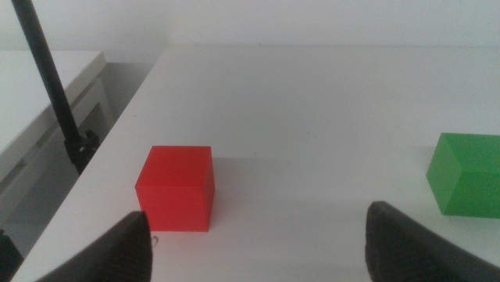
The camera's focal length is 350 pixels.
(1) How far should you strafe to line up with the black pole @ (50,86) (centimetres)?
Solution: Left: 24.6 cm
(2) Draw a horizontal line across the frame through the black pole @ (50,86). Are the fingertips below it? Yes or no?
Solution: Yes
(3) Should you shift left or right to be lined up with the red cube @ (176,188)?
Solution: Left
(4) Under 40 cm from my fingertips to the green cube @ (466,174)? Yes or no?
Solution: Yes
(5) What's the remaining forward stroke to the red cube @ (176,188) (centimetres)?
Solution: 13.7 cm
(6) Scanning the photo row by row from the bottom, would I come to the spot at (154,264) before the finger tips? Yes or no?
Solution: Yes
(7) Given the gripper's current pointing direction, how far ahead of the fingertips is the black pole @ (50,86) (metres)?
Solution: 0.327 m
